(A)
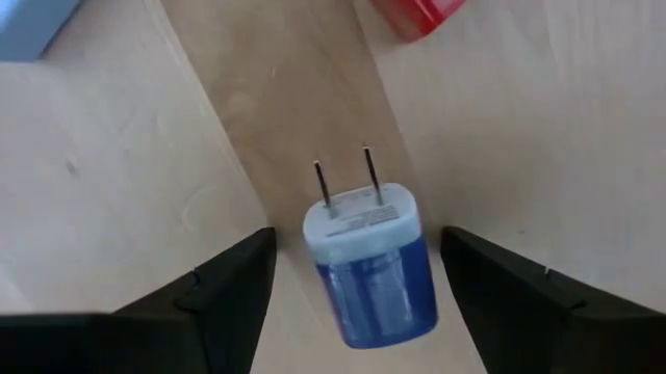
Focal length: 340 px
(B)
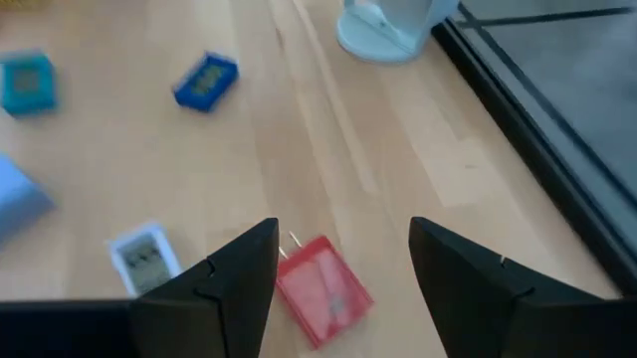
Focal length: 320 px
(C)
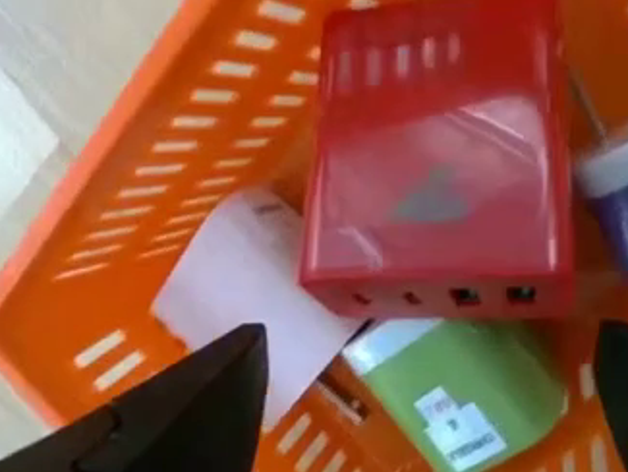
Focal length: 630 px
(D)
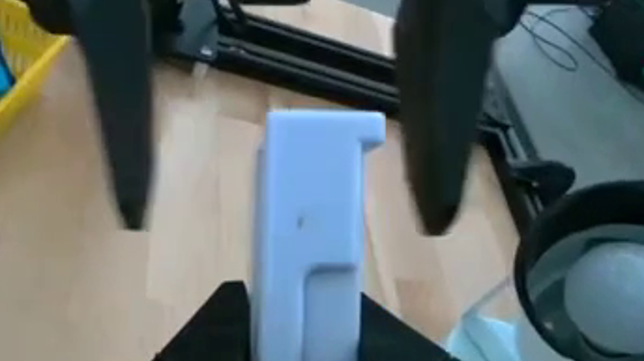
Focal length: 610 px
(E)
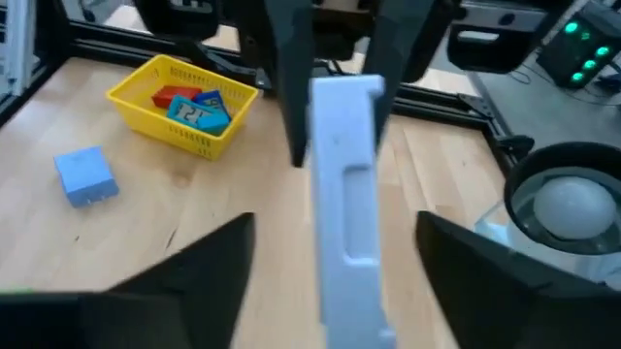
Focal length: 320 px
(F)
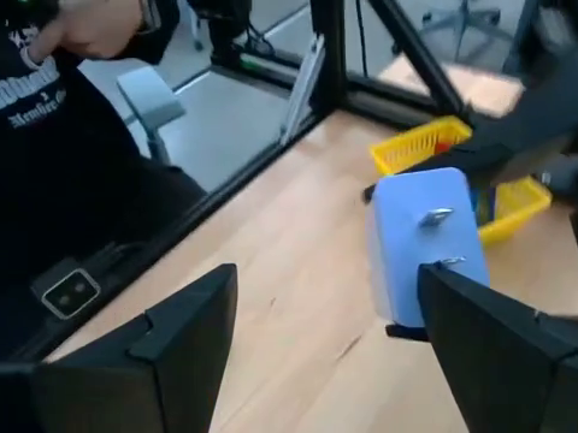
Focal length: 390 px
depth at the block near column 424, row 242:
106mm.
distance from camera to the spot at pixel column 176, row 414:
67mm.
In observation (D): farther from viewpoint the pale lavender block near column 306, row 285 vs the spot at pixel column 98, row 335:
The spot at pixel column 98, row 335.
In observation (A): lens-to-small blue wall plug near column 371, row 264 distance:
82mm.
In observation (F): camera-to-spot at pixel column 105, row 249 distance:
424mm.
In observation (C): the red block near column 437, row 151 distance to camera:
99mm.
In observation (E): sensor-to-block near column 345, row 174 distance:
74mm.
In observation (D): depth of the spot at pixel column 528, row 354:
361mm.
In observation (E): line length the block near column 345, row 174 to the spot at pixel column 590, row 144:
326mm.
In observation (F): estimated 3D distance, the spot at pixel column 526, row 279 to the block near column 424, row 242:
321mm.
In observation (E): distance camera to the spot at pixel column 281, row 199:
396mm.
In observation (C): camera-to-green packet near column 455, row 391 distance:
128mm.
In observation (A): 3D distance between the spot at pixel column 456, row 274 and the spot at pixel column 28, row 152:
133mm.
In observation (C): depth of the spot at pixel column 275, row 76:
129mm.
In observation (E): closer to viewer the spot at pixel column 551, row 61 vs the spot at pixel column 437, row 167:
The spot at pixel column 437, row 167.
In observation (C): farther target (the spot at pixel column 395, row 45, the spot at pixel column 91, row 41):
The spot at pixel column 91, row 41.
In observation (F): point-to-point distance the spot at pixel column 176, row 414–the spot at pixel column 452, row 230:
81mm.
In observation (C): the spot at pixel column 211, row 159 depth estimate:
141mm.
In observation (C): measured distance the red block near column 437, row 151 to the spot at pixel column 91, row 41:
119mm.
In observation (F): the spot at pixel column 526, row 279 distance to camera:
362mm.
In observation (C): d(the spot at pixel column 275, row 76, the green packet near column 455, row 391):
75mm.
